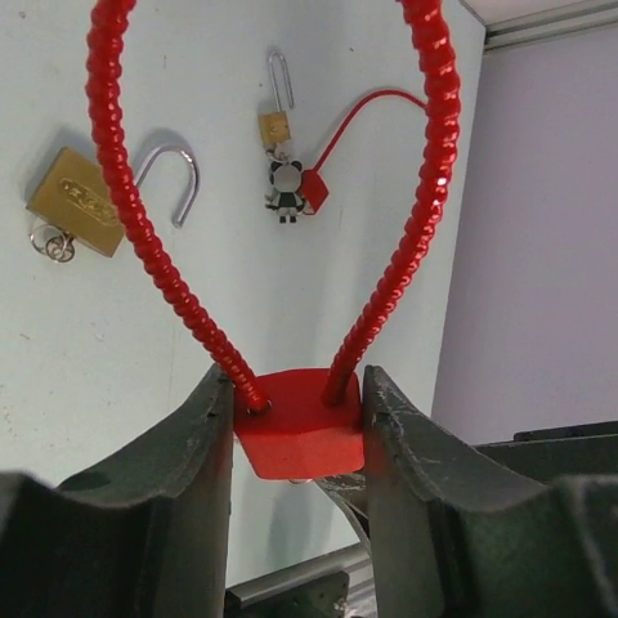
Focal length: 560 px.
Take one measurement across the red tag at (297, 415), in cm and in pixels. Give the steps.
Actual size ≈ 3.0 cm
Edges: (295, 369), (301, 480)
Apparent size = √((301 - 295)² + (480 - 369)²) = 111 px
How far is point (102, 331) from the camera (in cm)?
42.2
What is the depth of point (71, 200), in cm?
37.8
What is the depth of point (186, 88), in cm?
44.7
